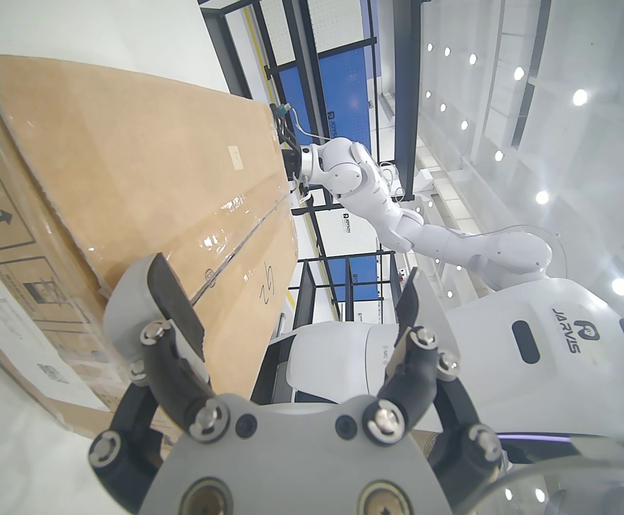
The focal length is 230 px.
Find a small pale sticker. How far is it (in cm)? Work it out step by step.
Location: (235, 158)
Edge pixels: (232, 145), (239, 169)
Apparent size = √((239 - 232)² + (169 - 145)²) = 25 px
Real size ≈ 2.1 cm
Depth = focal length · real size / apparent size = 230 · 2.1 / 25 = 19.3 cm
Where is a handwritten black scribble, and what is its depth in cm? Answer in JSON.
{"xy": [269, 287], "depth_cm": 26.8}
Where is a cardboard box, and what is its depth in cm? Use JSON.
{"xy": [122, 161], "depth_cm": 10.2}
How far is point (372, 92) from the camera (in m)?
2.542
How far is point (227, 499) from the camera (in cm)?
4.4
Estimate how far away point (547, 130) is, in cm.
304.5
